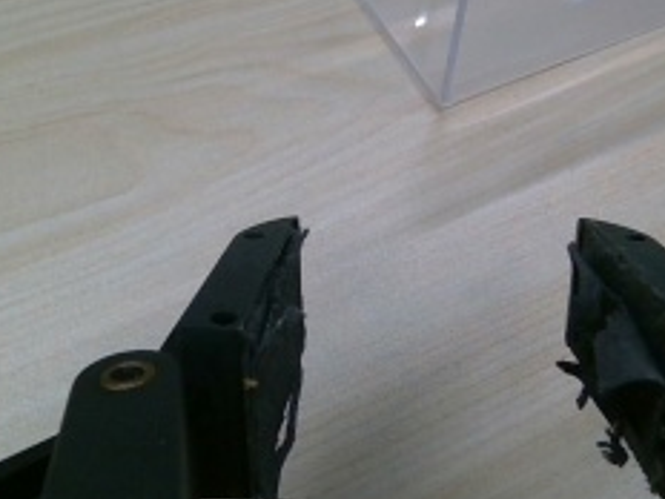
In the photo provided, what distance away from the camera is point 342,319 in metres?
0.150

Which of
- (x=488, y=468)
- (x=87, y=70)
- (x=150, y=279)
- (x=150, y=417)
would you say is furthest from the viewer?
(x=87, y=70)

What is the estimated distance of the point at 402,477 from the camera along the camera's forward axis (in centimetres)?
13.3

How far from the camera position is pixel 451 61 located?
0.161 metres

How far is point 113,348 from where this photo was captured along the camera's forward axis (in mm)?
149

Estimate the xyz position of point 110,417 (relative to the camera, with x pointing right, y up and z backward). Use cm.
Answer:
(-2.2, -1.7, -6.4)

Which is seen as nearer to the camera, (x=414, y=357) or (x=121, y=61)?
(x=414, y=357)

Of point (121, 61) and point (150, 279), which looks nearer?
point (150, 279)

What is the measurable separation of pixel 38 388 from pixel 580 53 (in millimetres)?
173

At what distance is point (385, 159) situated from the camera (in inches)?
6.73

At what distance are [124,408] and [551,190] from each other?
13.1 centimetres

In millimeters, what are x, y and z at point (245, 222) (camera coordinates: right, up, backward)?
(-22, 7, -163)

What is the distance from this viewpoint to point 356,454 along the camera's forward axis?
135 mm

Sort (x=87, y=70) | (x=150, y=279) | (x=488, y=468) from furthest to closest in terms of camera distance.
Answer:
(x=87, y=70) → (x=150, y=279) → (x=488, y=468)

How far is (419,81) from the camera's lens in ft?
0.602

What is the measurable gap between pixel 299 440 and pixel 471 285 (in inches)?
2.16

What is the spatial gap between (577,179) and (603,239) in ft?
0.262

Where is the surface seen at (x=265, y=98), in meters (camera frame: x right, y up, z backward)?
(-0.019, 0.043, -0.181)

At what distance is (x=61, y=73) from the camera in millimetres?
187

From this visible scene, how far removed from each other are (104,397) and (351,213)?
0.338ft

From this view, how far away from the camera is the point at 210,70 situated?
0.187 metres

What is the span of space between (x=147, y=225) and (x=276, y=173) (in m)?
0.036

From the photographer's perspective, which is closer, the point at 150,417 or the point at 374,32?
the point at 150,417
